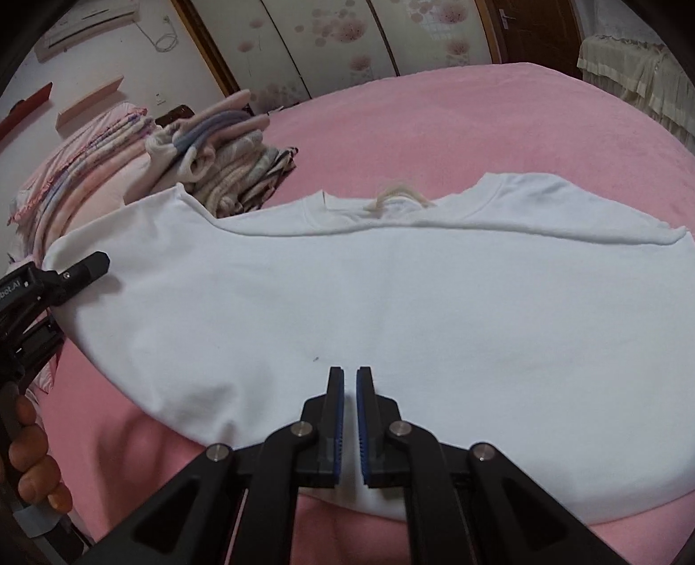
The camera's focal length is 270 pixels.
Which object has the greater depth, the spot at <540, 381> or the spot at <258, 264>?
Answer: The spot at <258, 264>
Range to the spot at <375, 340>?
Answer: 14.4 cm
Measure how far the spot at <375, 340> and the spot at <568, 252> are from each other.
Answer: 14.2 cm
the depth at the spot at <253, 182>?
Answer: 37.4 cm
